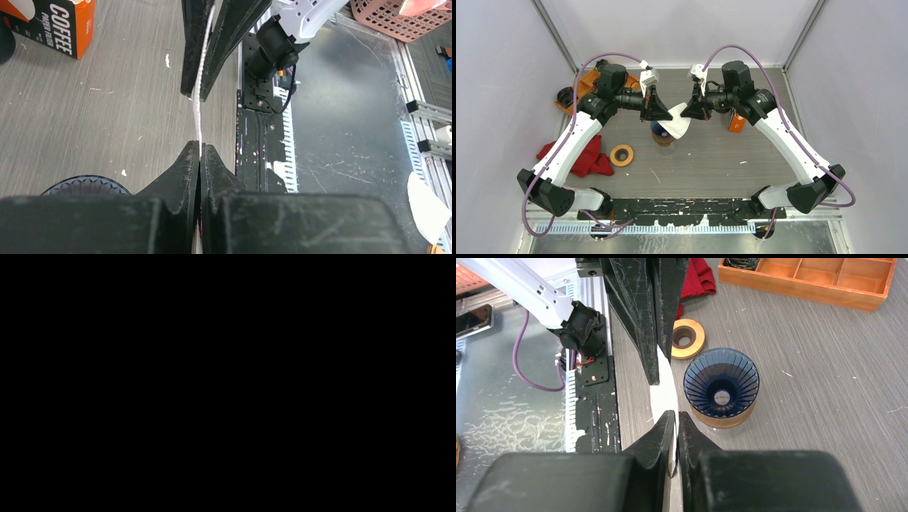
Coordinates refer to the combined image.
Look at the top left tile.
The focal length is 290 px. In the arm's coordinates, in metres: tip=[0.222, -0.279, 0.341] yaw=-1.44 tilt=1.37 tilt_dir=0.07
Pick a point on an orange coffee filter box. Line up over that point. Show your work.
Orange coffee filter box: at (41, 5)
Spot straight below the gripper: (134, 224)
Gap right in the image ≈ -0.175 m
Gap up in the image ≈ 0.274 m
Image right, in the arm's axes = (cos(yaw), sin(yaw)) = (cos(-1.44), sin(-1.44)) = (0.130, -0.991)
Image up, in the arm's axes = (-sin(yaw), cos(yaw)) = (0.991, 0.130)
Move = gap right × image right + gap up × image up = -0.175 × (0.130, -0.991) + 0.274 × (0.991, 0.130) = (0.249, 0.209) m
Goal = tip + move = (0.222, -0.279) + (0.249, 0.209) = (0.471, -0.070) m
Length of the move = √(0.249² + 0.209²) = 0.325 m
Lined up before moving (within 0.02 m)? 0.325 ≥ 0.02, so no
